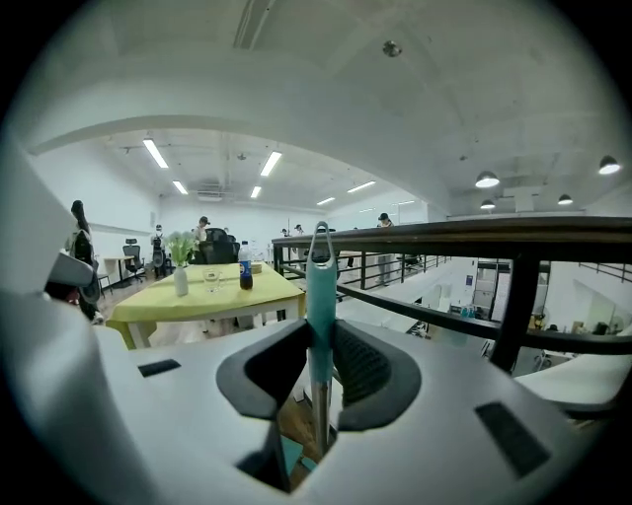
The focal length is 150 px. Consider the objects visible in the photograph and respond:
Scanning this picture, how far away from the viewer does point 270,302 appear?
0.577 m

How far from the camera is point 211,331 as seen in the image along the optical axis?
1.333 meters

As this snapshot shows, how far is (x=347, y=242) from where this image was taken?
556 mm

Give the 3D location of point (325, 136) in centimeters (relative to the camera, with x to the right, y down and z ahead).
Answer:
(5.6, -139.3, 161.0)

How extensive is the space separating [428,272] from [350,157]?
12.329 feet

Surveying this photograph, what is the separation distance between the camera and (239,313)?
524 mm

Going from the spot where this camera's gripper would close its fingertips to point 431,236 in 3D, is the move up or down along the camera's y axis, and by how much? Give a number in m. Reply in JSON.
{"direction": "up", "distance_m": 0.080}

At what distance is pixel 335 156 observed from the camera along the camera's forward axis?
189.6cm

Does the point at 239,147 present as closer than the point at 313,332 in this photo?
No

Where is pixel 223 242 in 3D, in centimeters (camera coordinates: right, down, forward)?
(-109.2, -6.2, 149.8)

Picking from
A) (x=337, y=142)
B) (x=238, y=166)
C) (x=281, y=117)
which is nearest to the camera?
(x=281, y=117)

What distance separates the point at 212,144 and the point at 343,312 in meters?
4.668

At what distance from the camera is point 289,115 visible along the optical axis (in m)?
1.300

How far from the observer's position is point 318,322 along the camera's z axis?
0.098 m

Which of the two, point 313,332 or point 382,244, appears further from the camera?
point 382,244

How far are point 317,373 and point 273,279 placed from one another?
0.829 metres

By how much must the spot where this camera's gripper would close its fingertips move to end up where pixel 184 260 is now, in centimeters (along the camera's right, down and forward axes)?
(-60.7, 0.7, 42.2)

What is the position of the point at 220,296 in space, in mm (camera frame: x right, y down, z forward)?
(-425, 207, 545)

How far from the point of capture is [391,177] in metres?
2.459

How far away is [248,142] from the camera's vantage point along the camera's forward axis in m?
3.129

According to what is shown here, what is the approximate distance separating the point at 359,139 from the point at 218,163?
4348 mm

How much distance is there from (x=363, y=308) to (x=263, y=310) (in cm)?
178.7

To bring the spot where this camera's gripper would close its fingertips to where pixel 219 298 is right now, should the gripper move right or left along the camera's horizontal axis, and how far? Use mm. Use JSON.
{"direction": "left", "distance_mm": 407}

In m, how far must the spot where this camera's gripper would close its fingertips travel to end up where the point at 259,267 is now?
1.085

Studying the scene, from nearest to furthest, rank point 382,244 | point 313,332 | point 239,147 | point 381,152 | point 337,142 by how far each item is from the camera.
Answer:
point 313,332 < point 382,244 < point 337,142 < point 381,152 < point 239,147

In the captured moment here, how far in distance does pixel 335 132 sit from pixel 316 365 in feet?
7.183

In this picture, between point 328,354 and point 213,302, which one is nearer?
point 328,354
